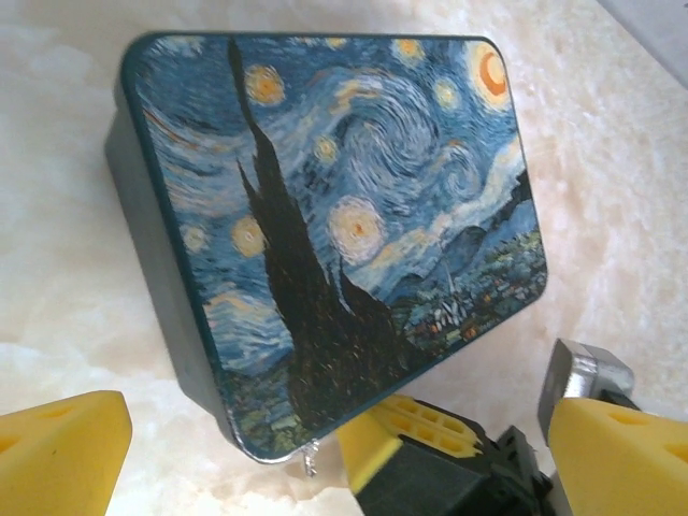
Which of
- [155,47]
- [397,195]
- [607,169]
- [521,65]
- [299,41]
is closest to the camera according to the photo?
[155,47]

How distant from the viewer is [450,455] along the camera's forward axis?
176mm

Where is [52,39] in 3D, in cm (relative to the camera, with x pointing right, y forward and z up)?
(-11.1, 16.3, 8.7)

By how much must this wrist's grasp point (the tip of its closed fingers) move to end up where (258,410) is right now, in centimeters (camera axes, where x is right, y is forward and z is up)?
(-2.4, 3.1, -1.0)

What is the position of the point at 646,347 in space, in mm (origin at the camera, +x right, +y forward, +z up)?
(335, 452, -93)

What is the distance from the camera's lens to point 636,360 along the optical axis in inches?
17.16

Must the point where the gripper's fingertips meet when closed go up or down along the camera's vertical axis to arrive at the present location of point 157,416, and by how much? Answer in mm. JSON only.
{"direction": "down", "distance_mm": 31}

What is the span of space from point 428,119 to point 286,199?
0.242 feet

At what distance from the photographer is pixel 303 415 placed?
0.434ft

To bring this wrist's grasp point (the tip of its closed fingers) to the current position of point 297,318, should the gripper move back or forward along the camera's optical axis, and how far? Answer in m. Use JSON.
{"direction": "forward", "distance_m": 0.039}

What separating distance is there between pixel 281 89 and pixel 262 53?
0.47 inches

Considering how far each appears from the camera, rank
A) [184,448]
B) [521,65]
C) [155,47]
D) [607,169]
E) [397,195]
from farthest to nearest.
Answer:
[607,169], [521,65], [184,448], [397,195], [155,47]

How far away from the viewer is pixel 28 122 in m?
0.16

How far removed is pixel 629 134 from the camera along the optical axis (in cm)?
45.7

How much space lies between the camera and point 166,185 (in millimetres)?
112

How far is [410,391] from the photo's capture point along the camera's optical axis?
0.26 m

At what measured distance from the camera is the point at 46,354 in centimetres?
15.7

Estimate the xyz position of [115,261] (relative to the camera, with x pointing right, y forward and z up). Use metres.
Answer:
(-0.090, 0.171, 0.000)

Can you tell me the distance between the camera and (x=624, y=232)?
0.44m

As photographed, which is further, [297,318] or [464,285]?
[464,285]

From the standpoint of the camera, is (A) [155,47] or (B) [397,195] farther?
(B) [397,195]

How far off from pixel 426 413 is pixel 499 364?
12.1 centimetres

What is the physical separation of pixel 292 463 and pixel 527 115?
1.034 ft

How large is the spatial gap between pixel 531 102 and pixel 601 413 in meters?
0.34

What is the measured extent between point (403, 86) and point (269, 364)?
11.4 cm

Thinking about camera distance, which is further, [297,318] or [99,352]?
[99,352]

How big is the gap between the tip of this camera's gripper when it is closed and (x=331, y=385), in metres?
0.04
